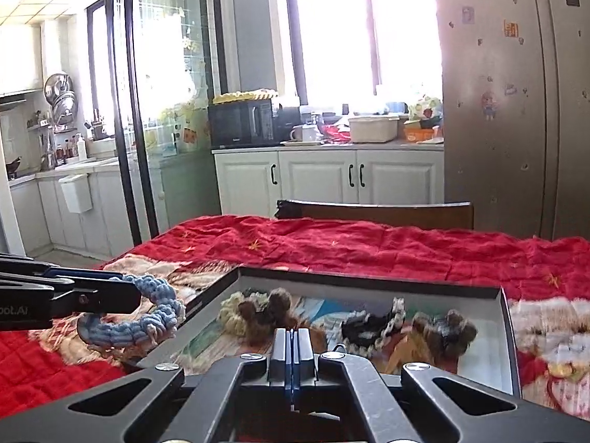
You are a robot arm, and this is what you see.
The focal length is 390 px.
<question>Which border of the frame, right or left, lies nearest the big fridge at [549, 35]?
A. left
B. right</question>
<answer>B.</answer>
<question>If you read the photo like a line of English text, does the big fridge at [549, 35] come after or before the middle?
A. before
B. after</question>
<answer>B.</answer>
